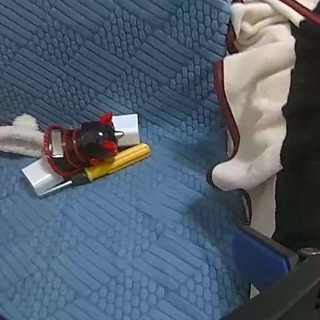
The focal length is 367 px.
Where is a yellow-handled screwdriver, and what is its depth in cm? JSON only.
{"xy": [114, 162], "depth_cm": 51.0}
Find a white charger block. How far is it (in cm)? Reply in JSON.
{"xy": [45, 178], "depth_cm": 51.0}
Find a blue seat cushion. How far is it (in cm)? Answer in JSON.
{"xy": [109, 232], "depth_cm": 44.3}
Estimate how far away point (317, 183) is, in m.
0.27
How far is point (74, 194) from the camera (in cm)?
49.6
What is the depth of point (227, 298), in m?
0.36
